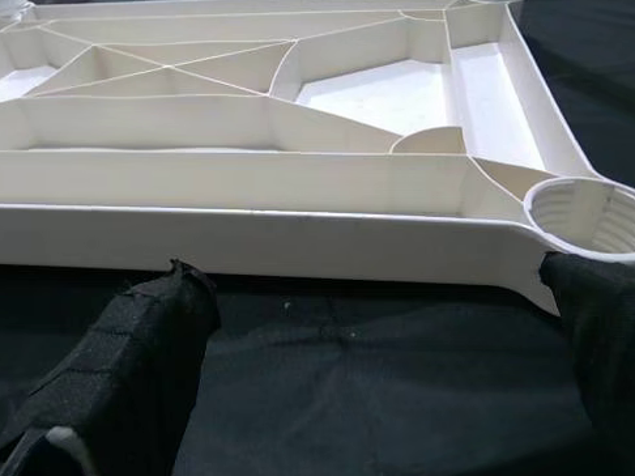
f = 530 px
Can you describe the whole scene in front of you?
A large white plastic piece with raised ribs that divide it into compartments fills the upper part of the view, and it has a round, open socket at its right corner. Two gripper fingers wrapped in black material reach in from the lower left and right. Everything sits over dark fabric.

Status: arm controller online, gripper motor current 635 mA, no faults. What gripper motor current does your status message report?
635 mA

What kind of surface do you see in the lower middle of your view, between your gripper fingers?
A dark fabric surface

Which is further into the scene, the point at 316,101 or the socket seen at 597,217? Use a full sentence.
Of the two, the point at 316,101 and the socket seen at 597,217, the farther is the point at 316,101.

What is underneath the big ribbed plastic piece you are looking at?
Black cloth

